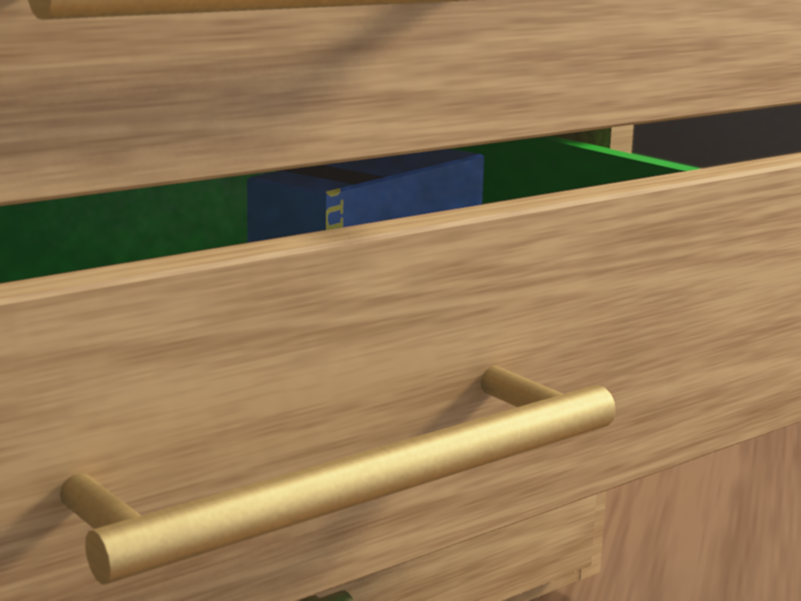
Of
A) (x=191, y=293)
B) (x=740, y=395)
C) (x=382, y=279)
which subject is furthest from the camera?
(x=740, y=395)

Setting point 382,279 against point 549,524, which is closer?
point 382,279

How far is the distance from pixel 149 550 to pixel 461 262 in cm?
11.9

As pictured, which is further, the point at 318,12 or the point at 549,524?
the point at 549,524

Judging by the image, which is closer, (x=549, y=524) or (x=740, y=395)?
(x=740, y=395)

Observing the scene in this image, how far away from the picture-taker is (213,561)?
0.321 m

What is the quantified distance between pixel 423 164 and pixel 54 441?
0.551 ft

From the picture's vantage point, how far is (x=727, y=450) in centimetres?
74.6

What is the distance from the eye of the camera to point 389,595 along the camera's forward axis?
0.514m

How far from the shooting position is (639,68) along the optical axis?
0.390m

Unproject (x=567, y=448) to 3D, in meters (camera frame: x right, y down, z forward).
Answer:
(0.048, 0.042, 0.391)

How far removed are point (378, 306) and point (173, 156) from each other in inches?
2.51

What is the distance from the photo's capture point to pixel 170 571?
0.314 meters

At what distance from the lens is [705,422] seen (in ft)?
1.408

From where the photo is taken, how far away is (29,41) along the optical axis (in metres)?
0.276

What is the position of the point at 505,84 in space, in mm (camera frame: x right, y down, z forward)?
(28, -57, 360)

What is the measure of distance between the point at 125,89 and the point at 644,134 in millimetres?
1260

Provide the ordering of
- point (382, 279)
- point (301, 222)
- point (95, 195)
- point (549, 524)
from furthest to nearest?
point (549, 524)
point (95, 195)
point (301, 222)
point (382, 279)

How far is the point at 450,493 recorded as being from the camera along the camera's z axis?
365 millimetres

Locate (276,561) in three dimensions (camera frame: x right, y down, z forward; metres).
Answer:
(-0.030, 0.064, 0.333)

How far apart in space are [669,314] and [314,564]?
0.134 m

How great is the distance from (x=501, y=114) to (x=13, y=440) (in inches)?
6.09

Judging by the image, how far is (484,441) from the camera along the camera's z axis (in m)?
0.317
